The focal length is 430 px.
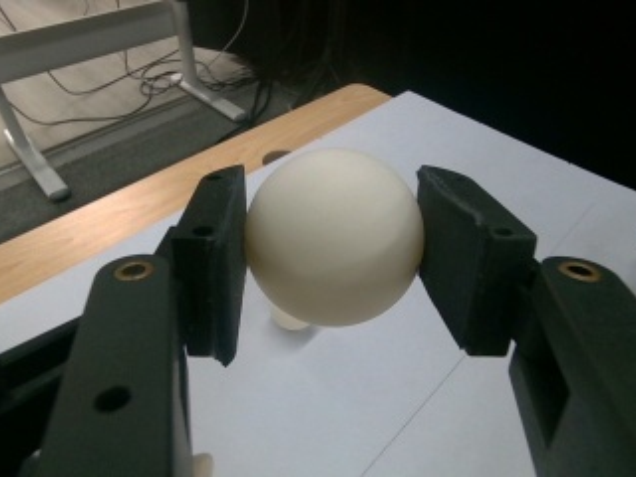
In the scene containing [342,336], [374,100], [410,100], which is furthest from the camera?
[374,100]

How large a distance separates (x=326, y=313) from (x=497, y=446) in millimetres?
265

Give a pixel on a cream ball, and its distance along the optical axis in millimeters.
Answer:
(334, 235), 97 millimeters

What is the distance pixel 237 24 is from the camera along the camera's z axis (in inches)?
73.85

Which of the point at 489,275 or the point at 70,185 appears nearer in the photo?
the point at 489,275

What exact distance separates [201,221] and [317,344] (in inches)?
10.93

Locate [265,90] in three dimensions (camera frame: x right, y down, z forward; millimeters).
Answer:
(-256, -718, 2083)

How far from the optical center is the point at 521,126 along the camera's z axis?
4.169 ft

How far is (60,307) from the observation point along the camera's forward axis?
0.36 m

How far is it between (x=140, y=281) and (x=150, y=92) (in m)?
2.24

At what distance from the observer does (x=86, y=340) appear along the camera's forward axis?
0.196ft

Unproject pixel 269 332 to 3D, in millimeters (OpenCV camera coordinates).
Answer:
(-40, 77, 353)

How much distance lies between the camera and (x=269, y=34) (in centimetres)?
185.6

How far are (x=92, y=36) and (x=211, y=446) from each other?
176.3cm

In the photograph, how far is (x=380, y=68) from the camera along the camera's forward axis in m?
1.61

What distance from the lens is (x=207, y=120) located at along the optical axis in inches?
74.34

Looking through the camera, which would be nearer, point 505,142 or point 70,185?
point 505,142

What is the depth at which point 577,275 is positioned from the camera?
78 mm
